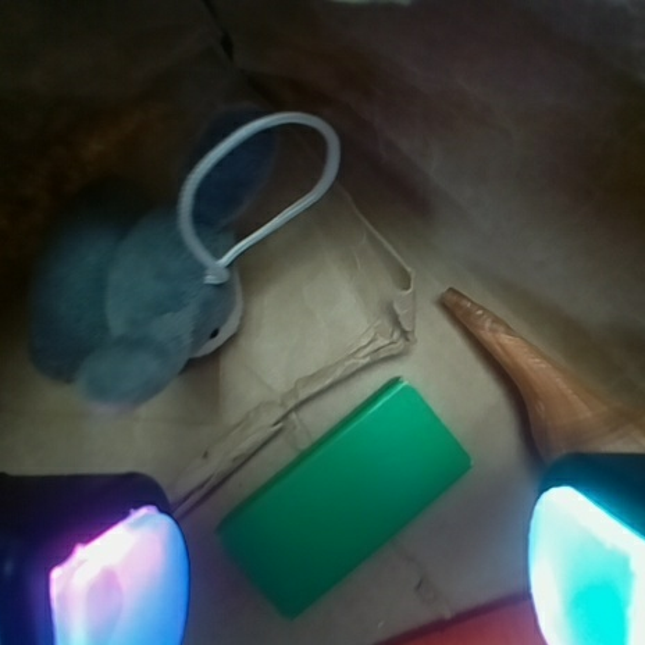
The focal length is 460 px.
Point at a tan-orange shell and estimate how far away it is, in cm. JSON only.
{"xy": [552, 384], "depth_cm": 11.4}
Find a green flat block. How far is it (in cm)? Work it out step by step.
Position in the image: (346, 496)
Edges: (249, 577), (439, 418)
Apparent span = √((439 − 249)² + (577 − 418)²) = 248 px
Real span ≈ 6.1 cm
Distance = focal length × real span ÷ apparent span = 460 × 6.1 ÷ 248 = 11.3 cm
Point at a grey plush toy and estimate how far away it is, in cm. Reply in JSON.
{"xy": [128, 299], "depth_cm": 9.0}
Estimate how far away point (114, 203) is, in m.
0.109
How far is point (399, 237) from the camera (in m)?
0.132
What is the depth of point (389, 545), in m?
0.127
